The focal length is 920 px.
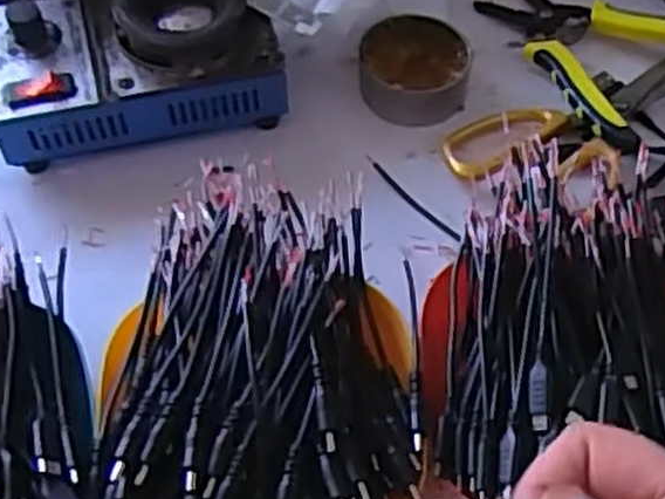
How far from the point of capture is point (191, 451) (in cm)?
36.0

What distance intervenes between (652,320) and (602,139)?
130mm

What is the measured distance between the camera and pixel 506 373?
0.391 metres

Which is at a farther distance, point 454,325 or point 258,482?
point 454,325

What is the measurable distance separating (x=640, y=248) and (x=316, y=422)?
17.2 centimetres

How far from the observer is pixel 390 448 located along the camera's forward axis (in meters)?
0.374

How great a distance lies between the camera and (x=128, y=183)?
0.523 meters

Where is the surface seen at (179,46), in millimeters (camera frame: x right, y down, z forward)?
(-79, -107, 502)

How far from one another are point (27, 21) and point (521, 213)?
0.904 ft

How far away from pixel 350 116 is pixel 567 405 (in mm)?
236

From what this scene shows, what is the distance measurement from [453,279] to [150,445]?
0.154 meters

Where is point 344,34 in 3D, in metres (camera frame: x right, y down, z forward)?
(0.007, -0.120, 0.523)

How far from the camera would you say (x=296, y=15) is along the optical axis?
1.700 feet

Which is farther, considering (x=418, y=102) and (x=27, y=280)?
(x=418, y=102)

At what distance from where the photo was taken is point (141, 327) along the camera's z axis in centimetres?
41.8

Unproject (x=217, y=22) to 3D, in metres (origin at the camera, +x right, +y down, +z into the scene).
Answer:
(-0.060, -0.120, 0.504)

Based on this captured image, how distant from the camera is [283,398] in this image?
1.224 ft

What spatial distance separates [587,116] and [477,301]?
156mm

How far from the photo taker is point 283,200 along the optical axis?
0.440m

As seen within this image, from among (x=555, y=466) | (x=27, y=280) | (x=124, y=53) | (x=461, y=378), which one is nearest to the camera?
(x=555, y=466)

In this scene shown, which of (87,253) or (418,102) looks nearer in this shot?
(87,253)

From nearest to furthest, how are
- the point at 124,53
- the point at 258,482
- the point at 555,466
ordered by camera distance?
the point at 555,466
the point at 258,482
the point at 124,53

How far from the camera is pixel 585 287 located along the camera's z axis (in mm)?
405
